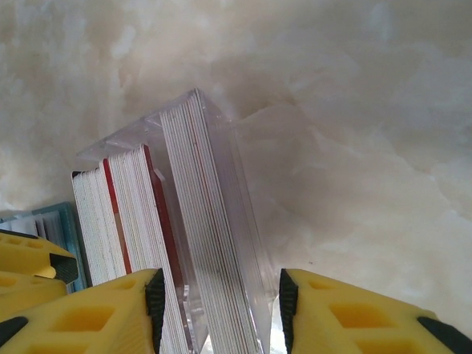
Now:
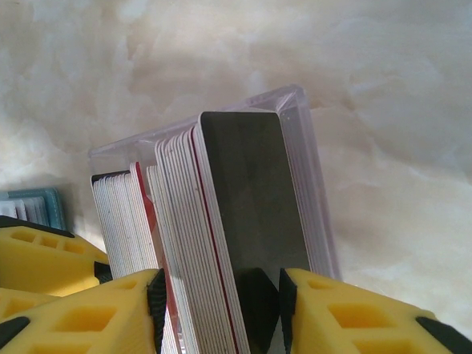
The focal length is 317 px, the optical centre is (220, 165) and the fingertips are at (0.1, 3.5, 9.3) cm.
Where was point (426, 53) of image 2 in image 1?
[346, 50]
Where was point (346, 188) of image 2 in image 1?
[299, 172]
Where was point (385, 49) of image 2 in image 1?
[314, 51]
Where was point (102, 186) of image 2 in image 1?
[79, 180]
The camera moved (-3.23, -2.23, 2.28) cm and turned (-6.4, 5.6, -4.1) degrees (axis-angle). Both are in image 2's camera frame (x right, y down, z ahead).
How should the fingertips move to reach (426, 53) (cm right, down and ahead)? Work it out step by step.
Same point in image 1: (346, 50)
Lens distortion: small
With the camera's turn undone = (346, 50) rotated by (6.4, -5.6, 4.1) degrees = (325, 22)
Parallax in x = 325 - 426 = -101 px
Pixels from centre = 325 - 220 = 105 px
Depth = (focal length * move right - pixels from centre * move ahead) / parallax = (317 * (-3.23) - 105 * 2.28) / (-101) = (-1023.91 - 239.4) / (-101) = -1263.31 / (-101) = 12.5 cm
Right of the camera ~ 8.3 cm
Down from the camera ~ -4.5 cm
From the fingertips = (right, down, depth) - fingertips = (8.3, -4.5, 12.5) - (0.1, 3.5, 9.3) = (8.2, -8.0, 3.2) cm
Between the fingers? no
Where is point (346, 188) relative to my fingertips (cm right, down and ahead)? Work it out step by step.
Same point in image 1: (299, 172)
Lens distortion: small
With the camera's turn undone = (299, 172) rotated by (6.4, -5.6, 4.1) degrees = (268, 141)
Parallax in x = 268 - 346 = -78 px
Pixels from centre = 268 - 220 = 48 px
Depth = (focal length * move right - pixels from centre * move ahead) / parallax = (317 * (-3.23) - 48 * 2.28) / (-78) = (-1023.91 - 109.44) / (-78) = -1133.35 / (-78) = 14.5 cm
Right of the camera = (x - centre x) * depth / focal length = (346 - 220) * 14.5 / 317 = 5.8 cm
Down from the camera = (y - centre y) * depth / focal length = (188 - 165) * 14.5 / 317 = 1.1 cm
From the fingertips = (right, down, depth) - fingertips = (5.8, 1.1, 14.5) - (0.1, 3.5, 9.3) = (5.7, -2.4, 5.2) cm
Between the fingers? no
